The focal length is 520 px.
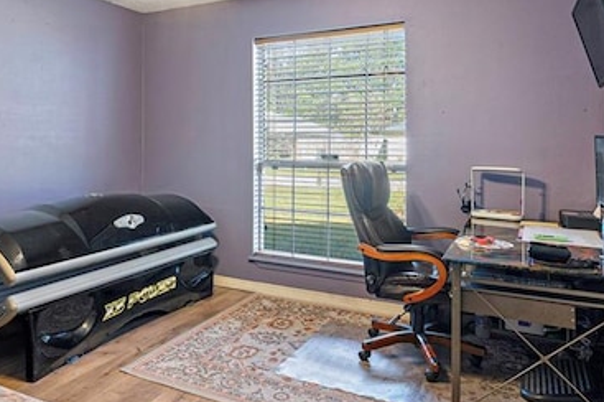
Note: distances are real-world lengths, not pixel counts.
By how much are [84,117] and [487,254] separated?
10.3 ft

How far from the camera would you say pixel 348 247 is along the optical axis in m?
4.10

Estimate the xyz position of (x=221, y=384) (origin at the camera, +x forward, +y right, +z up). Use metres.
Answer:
(2.69, -0.43, -0.95)

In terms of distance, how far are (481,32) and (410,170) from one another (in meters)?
1.02

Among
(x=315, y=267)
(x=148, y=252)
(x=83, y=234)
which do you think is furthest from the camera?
(x=315, y=267)

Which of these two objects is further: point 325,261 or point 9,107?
point 325,261

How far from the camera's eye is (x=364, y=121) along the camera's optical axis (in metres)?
3.96

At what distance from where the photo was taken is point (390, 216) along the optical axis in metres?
3.37

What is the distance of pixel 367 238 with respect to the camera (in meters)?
2.98

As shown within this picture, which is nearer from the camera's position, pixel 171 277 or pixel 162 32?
pixel 171 277

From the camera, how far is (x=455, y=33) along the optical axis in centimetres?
365

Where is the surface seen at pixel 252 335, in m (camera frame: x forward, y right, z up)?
(3.38, -0.33, -0.86)

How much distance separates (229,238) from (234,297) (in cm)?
54

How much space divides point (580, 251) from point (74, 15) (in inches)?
145

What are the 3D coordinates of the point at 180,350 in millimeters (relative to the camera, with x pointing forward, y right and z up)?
(3066, -736, -889)

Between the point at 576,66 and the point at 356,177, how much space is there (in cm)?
155

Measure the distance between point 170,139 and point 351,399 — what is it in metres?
2.85

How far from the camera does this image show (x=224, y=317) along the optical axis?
3.68 m

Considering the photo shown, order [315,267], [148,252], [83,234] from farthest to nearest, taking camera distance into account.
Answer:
[315,267], [148,252], [83,234]

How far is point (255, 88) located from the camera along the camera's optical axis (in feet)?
14.0

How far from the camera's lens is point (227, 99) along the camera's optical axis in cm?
433

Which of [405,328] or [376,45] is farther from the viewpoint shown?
[376,45]

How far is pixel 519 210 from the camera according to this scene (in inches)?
141
